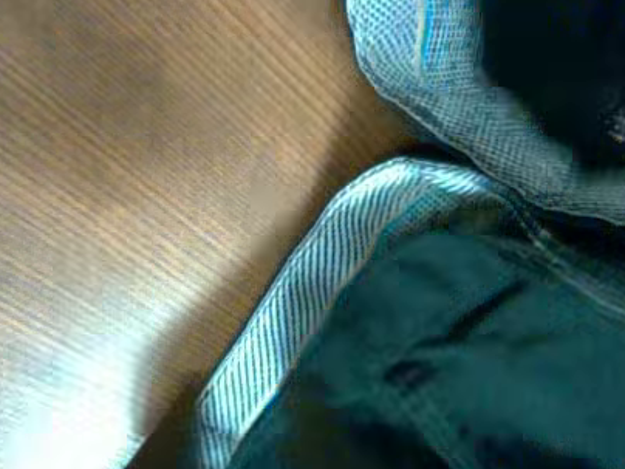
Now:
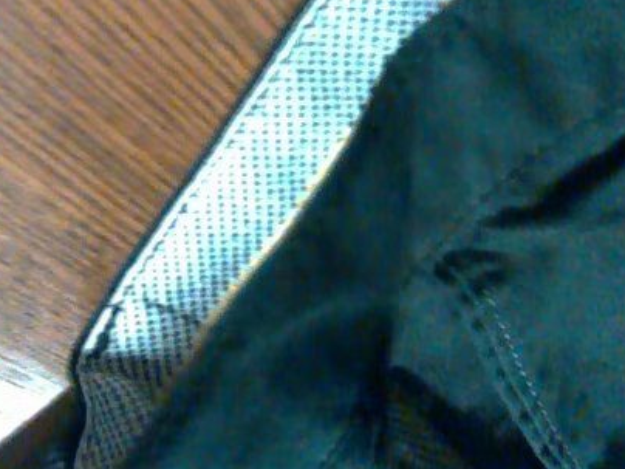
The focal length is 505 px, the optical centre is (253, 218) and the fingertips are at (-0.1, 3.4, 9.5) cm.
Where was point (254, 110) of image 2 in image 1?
[264, 311]
